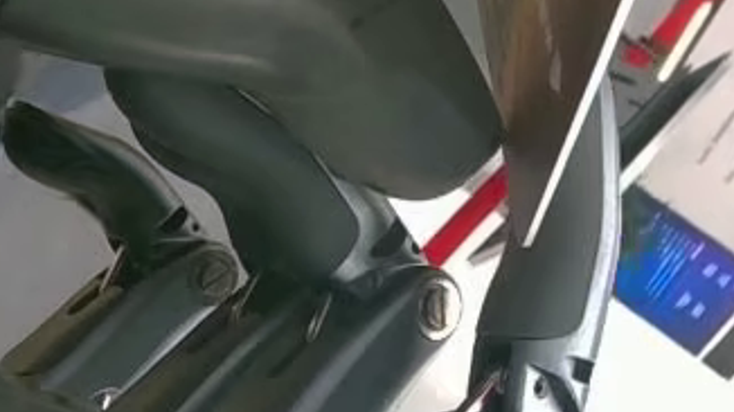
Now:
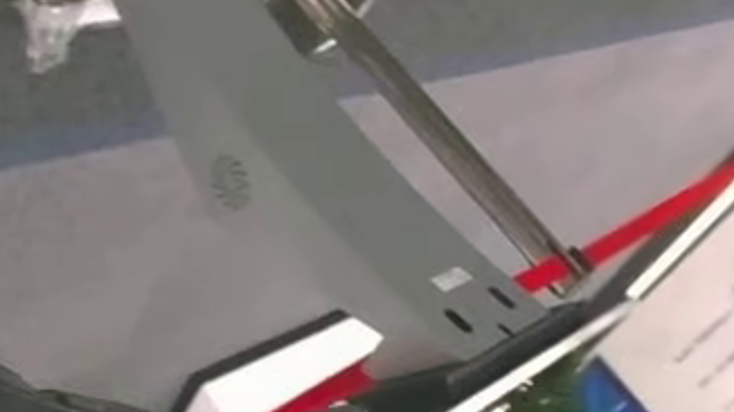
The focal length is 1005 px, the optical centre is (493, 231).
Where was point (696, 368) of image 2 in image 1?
[720, 164]
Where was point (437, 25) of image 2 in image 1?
out of view
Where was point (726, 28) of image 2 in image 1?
out of view
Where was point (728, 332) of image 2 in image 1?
out of view
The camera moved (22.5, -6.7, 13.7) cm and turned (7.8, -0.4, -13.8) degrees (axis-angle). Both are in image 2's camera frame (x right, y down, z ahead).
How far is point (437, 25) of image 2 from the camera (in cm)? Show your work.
Same point in image 1: out of view, so can't triangulate
Estimated depth ≈ 292.5 cm
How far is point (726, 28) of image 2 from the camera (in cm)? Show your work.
Same point in image 1: out of view, so can't triangulate
Estimated depth ≈ 452.7 cm
